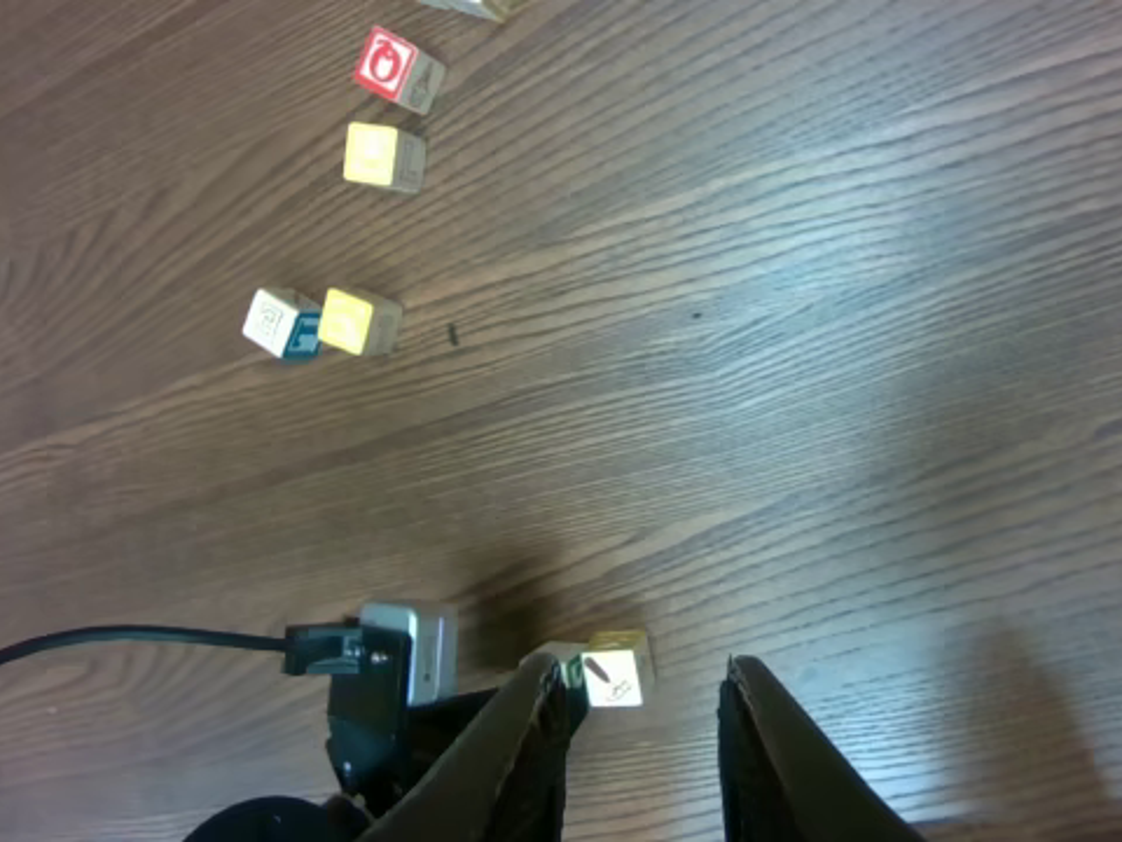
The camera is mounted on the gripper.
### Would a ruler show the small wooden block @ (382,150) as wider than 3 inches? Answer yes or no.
No.

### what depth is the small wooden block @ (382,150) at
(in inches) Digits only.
15.6

